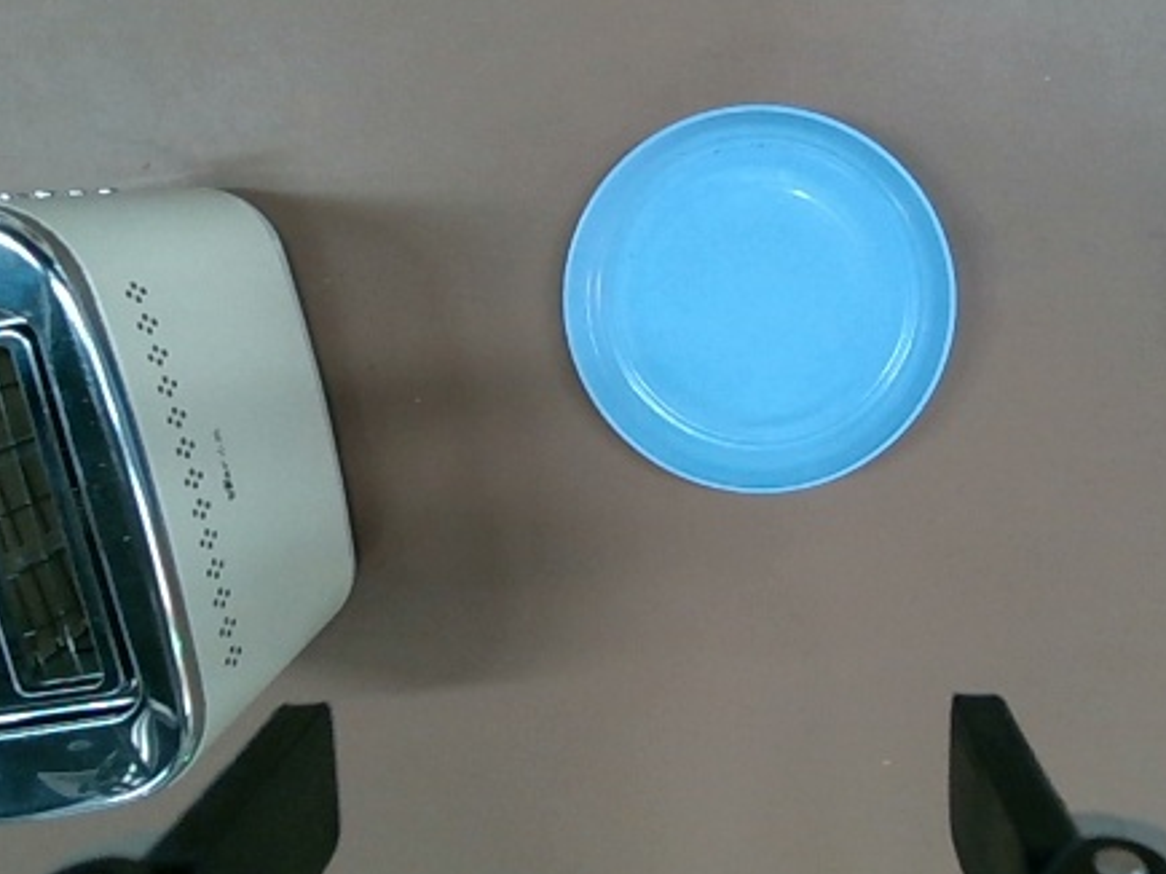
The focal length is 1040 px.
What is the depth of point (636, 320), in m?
0.55
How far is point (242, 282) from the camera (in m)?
0.49
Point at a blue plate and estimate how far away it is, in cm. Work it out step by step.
Location: (757, 269)
Edges: (621, 160), (896, 435)
Size in the image = sqrt((896 - 621)^2 + (435 - 160)^2) = 389 px
Physical size: about 20.0 cm
Distance from the camera = focal length * physical size / size in the image = 1040 * 20.0 / 389 = 53.5 cm
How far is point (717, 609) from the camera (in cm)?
58.1
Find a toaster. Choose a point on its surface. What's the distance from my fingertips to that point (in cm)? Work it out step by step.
Where the fingertips would meet: at (650, 720), depth: about 16.4 cm
Toaster: at (92, 357), depth: about 38.7 cm
Forward = object depth - fingertip depth = 38.7 - 16.4 = 22.3 cm
Right of the fingertips: about -22.4 cm
Down from the fingertips: about -5.1 cm
Distance = sqrt(forward^2 + right^2 + down^2) = sqrt(22.3^2 + (-22.4)^2 + (-5.1)^2) = 32.0 cm
